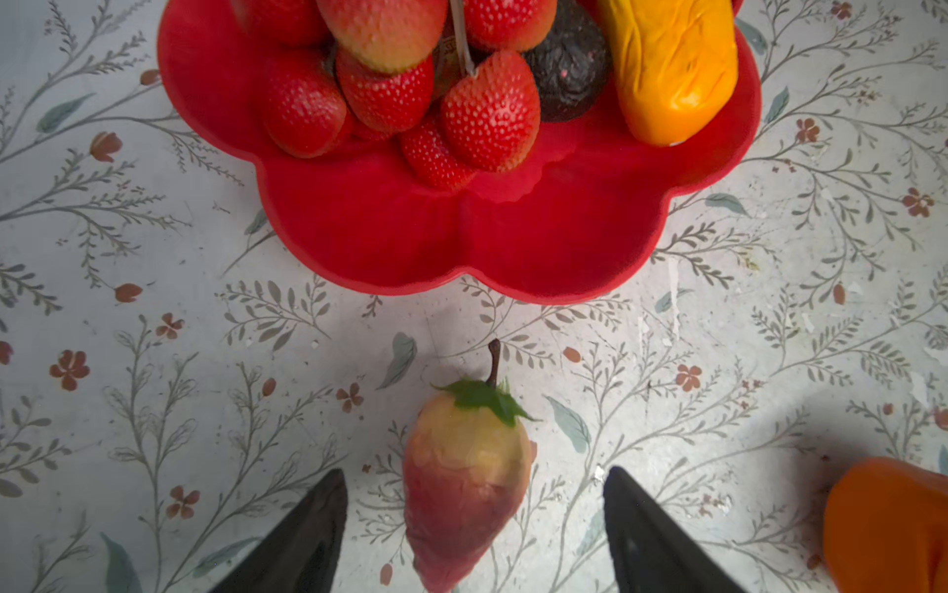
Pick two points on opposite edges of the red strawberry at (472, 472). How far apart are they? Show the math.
True size: about 4.5 cm
Edge pixels: (413, 429), (519, 506)
Size in the image = sqrt((519 - 413)^2 + (506 - 429)^2) = 131 px
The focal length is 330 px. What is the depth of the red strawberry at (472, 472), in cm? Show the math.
Distance = focal length * true size / size in the image = 330 * 4.5 / 131 = 11.3 cm
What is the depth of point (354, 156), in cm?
16.5
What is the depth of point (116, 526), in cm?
14.7
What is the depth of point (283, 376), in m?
0.161
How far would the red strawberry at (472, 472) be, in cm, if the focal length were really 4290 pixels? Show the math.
Distance = focal length * true size / size in the image = 4290 * 4.5 / 131 = 147.4 cm
